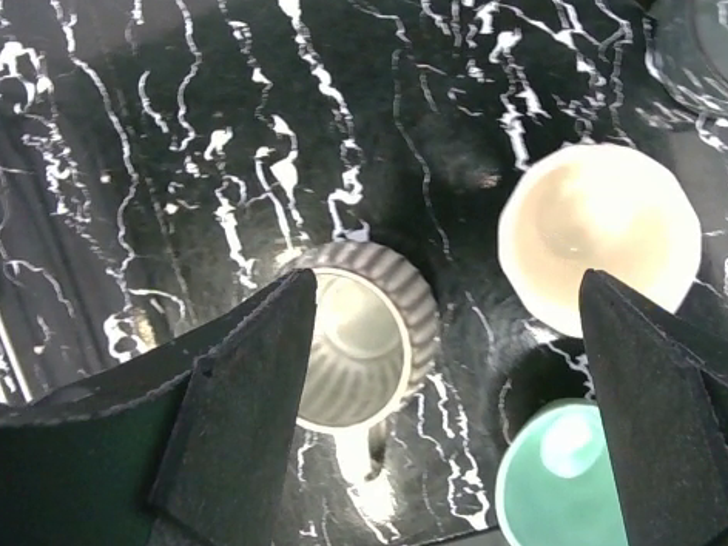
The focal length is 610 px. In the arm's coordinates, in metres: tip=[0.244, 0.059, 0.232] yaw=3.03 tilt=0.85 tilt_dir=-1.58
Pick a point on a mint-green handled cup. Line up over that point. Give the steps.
Mint-green handled cup: pixel (559, 509)
Spot straight below the gripper: (493, 229)
Gap right in the picture ≈ 0.038 m
Gap up in the picture ≈ -0.166 m
Picture right, in the arm's axes = (cos(yaw), sin(yaw)) = (cos(3.03), sin(3.03)) = (-0.994, 0.111)
Picture up, in the arm's axes = (-sin(yaw), cos(yaw)) = (-0.111, -0.994)
Move = gap right × picture right + gap up × picture up = 0.038 × (-0.994, 0.111) + (-0.166) × (-0.111, -0.994) = (-0.019, 0.169) m
Target = tip + move = (0.244, 0.059) + (-0.019, 0.169) = (0.225, 0.228) m
Distance to move = √((-0.019)² + 0.169²) = 0.170 m
Lined up before the move (within 0.02 m)? 0.170 ≥ 0.02, so no
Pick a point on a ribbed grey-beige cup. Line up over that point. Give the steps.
Ribbed grey-beige cup: pixel (377, 327)
Spot straight below the gripper: (493, 229)
Gap right in the picture ≈ -0.074 m
Gap up in the picture ≈ -0.062 m
Picture right, in the arm's axes = (cos(yaw), sin(yaw)) = (cos(3.03), sin(3.03)) = (-0.994, 0.111)
Picture up, in the arm's axes = (-sin(yaw), cos(yaw)) = (-0.111, -0.994)
Move = gap right × picture right + gap up × picture up = -0.074 × (-0.994, 0.111) + (-0.062) × (-0.111, -0.994) = (0.080, 0.053) m
Target = tip + move = (0.244, 0.059) + (0.080, 0.053) = (0.324, 0.112) m
Distance to move = √(0.080² + 0.053²) = 0.096 m
Lined up before the move (within 0.02 m)? 0.096 ≥ 0.02, so no
